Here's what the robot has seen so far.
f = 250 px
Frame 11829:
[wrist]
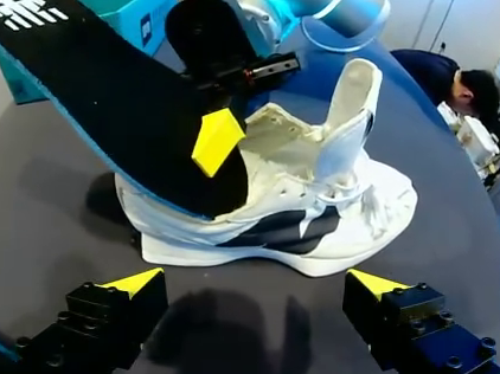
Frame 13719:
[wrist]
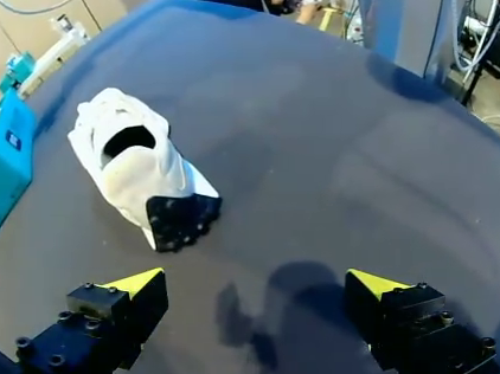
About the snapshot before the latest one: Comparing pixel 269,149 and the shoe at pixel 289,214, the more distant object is pixel 269,149.
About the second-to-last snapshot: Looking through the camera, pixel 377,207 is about 0.188 m away.
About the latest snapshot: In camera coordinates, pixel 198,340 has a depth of 0.206 m.
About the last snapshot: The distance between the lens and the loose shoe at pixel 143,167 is 0.179 m.
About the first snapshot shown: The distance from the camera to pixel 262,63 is 0.190 m.
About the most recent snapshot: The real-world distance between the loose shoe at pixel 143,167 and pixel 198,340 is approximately 0.168 m.
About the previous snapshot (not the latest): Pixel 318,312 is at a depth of 0.203 m.
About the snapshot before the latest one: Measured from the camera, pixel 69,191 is 0.245 m away.
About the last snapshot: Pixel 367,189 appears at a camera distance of 0.239 m.
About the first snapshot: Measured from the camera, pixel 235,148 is 0.191 m away.
